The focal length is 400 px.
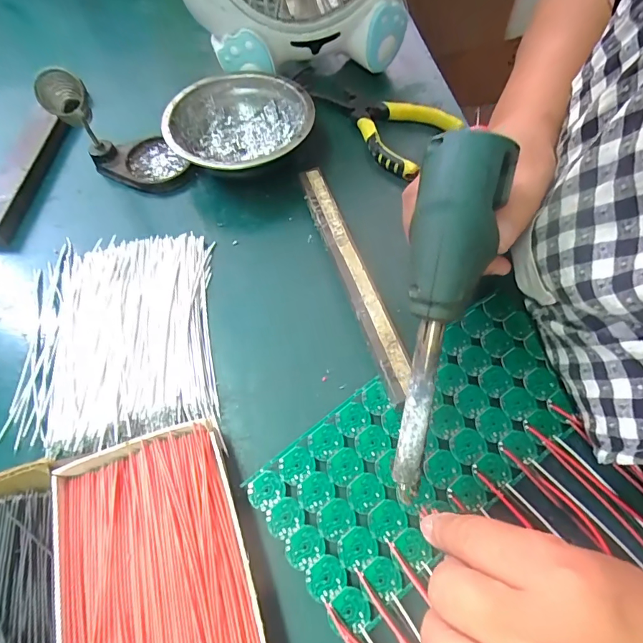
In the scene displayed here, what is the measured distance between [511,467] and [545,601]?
97 mm

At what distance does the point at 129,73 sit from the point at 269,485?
25.29 inches

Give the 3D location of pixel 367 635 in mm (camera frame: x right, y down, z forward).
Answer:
(23, 156, 198)

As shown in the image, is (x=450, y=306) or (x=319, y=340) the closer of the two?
(x=450, y=306)

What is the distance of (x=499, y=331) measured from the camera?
0.28 m

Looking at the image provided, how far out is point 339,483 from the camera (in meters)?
0.23

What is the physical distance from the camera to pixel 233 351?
282mm

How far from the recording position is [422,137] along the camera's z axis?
14.73 inches

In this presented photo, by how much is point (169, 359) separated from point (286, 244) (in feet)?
0.42

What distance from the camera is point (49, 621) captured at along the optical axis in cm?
20.1

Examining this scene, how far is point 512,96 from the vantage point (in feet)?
0.88

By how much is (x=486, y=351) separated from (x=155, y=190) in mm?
305

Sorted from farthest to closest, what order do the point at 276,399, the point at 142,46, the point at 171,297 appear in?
the point at 142,46
the point at 171,297
the point at 276,399

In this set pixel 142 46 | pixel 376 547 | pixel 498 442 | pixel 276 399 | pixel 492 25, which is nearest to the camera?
pixel 376 547

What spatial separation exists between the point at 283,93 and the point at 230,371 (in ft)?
0.84

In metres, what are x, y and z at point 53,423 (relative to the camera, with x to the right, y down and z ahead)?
(-0.171, 0.065, 0.254)

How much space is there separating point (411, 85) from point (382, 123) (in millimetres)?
63

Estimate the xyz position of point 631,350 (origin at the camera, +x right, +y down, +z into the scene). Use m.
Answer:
(0.140, 0.013, 0.181)

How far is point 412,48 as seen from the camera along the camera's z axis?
397 millimetres

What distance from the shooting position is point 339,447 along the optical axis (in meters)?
0.24

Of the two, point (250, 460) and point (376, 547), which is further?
point (250, 460)

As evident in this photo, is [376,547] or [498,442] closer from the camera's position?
[376,547]

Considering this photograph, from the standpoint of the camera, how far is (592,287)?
0.19 metres
